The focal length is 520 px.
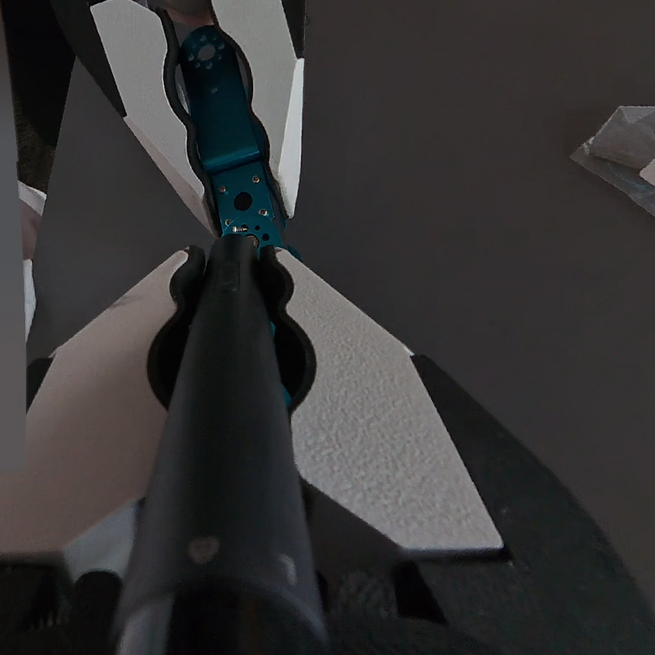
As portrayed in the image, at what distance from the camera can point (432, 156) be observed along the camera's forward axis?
0.913ft

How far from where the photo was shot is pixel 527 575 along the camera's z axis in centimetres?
6.8

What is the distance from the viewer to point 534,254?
27.4cm

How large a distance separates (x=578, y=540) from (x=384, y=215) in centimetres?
22.5

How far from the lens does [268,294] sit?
12.5 cm

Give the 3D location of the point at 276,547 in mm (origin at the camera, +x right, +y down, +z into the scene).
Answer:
(-6, 21, 51)

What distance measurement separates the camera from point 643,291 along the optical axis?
0.270 metres

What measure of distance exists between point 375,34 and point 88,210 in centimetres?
19.2

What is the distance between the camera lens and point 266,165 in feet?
0.691

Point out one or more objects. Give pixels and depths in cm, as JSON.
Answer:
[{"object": "screwdriver", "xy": [224, 450], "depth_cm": 6.1}]

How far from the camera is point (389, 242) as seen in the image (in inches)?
11.04

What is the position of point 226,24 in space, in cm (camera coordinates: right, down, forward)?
(-3.9, -11.3, 18.3)

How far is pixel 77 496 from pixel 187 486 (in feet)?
0.072

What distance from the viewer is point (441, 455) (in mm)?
81
